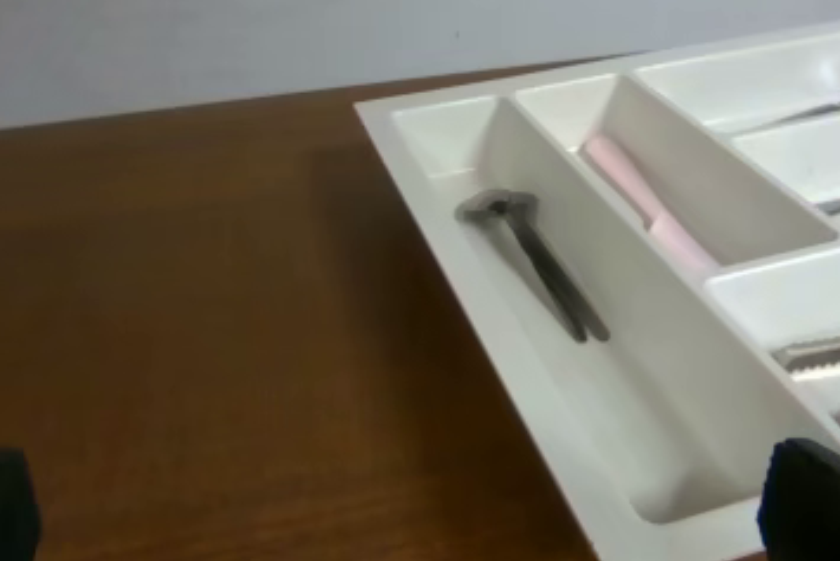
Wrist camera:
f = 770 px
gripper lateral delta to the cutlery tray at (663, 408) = Right 10.7 cm
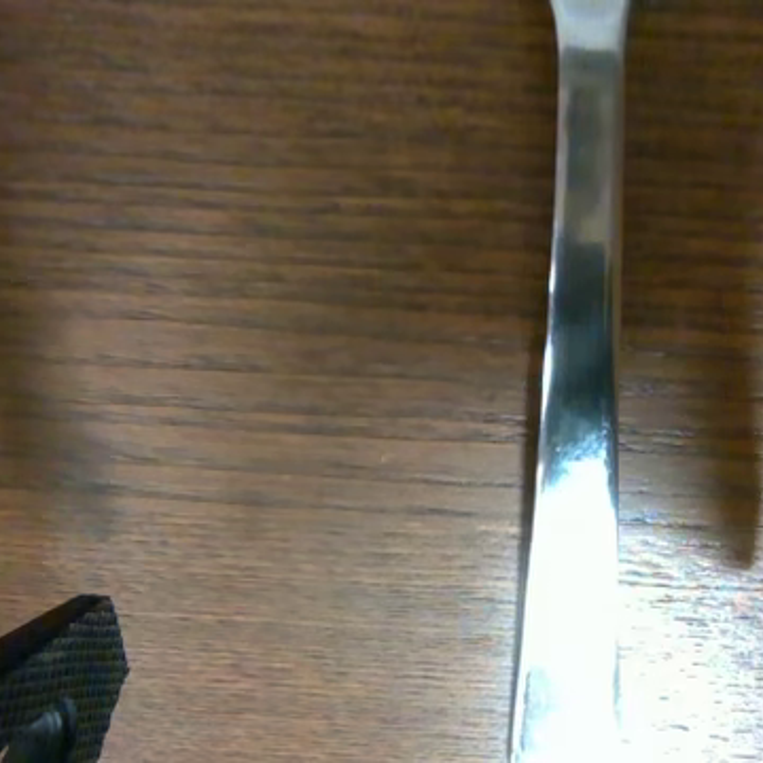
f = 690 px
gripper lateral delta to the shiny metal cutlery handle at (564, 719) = Right 2.0 cm
